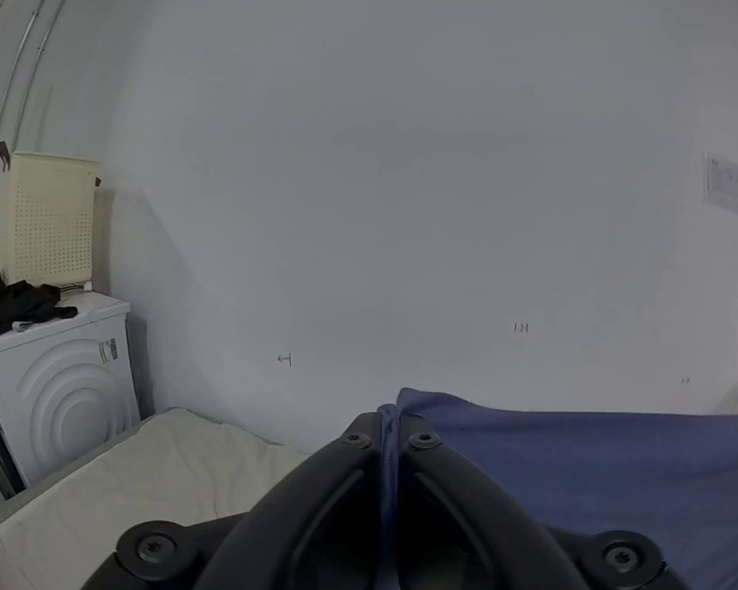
- closest to cam between point (x=285, y=349) and point (x=492, y=213)?
- Point (x=492, y=213)
- Need depth of point (x=415, y=87) from the camera. A rough figure will do. Say it as you would aloud.
- Seventy-five centimetres
- From where this photo was taken, how far away is point (x=215, y=483)? A rough figure will do. Say it as you would aloud.
- Seventy centimetres
- How far does the camera sit from point (x=162, y=87)? A rough figure will do. Say it as you would aloud.
- Ninety-four centimetres
